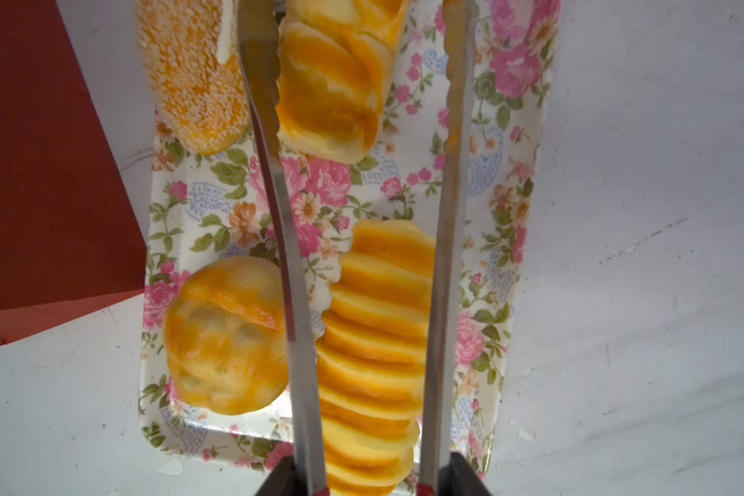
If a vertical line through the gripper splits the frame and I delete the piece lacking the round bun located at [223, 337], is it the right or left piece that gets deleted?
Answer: right
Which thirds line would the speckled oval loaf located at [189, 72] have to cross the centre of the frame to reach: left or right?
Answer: right
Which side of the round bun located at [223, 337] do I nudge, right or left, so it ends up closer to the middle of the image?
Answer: left
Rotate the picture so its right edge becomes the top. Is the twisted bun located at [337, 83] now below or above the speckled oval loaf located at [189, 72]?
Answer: above
